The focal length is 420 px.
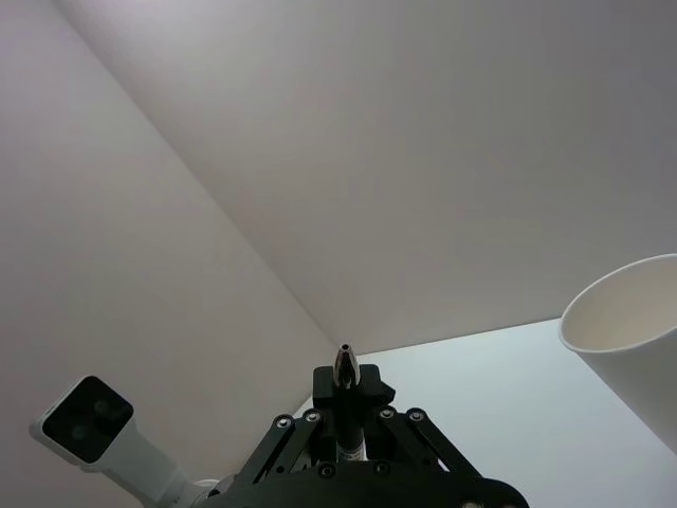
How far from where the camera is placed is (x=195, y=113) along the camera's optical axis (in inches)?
29.20

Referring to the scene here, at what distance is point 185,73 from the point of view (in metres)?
0.684

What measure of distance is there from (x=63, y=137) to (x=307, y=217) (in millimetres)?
453

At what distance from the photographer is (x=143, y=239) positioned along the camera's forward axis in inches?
29.69

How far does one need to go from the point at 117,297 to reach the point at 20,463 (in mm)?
263

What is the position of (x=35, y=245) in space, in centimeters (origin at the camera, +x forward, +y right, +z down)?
(66.0, -48.1, -1.5)

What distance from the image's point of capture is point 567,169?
0.390 m

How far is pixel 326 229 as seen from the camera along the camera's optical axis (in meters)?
0.698

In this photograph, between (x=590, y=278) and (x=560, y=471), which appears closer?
(x=560, y=471)

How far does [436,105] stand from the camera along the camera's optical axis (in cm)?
44.0

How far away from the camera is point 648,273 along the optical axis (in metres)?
0.260

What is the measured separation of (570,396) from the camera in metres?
0.380

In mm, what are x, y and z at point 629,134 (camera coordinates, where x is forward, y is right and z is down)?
(340, 242, -99)

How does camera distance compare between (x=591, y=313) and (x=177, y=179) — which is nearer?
(x=591, y=313)

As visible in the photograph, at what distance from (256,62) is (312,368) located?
0.585 metres

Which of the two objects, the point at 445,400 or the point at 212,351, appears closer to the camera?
the point at 445,400

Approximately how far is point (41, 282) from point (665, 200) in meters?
0.810

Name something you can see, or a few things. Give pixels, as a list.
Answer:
- pen holder (635, 339)
